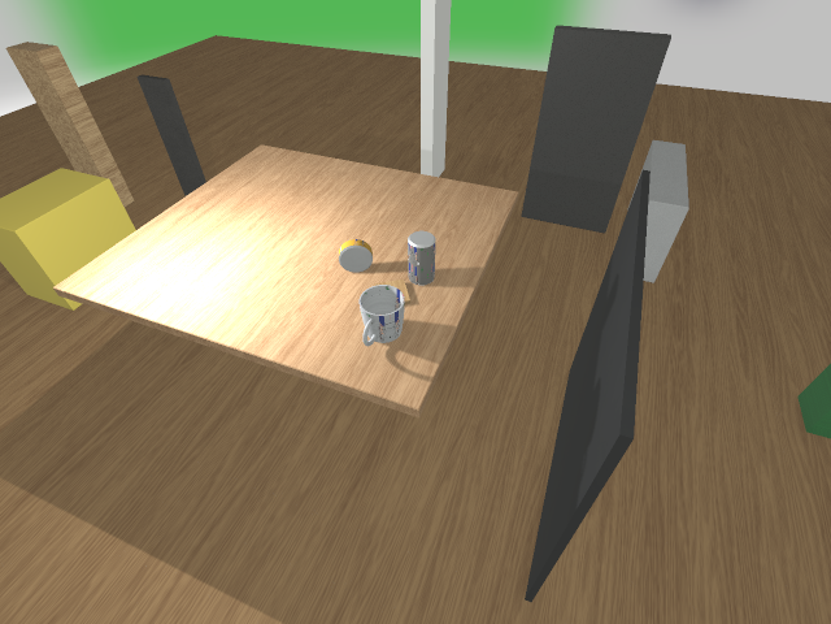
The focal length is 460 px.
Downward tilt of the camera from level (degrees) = 44
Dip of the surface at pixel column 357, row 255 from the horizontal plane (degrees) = 89
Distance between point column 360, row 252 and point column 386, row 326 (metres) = 0.258
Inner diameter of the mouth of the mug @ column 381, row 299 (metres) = 0.090
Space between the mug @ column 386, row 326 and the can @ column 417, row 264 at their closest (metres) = 0.119
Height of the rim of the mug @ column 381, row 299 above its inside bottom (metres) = 0.088
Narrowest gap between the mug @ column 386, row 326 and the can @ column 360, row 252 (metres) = 0.161
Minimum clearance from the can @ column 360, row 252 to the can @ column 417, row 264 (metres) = 0.093
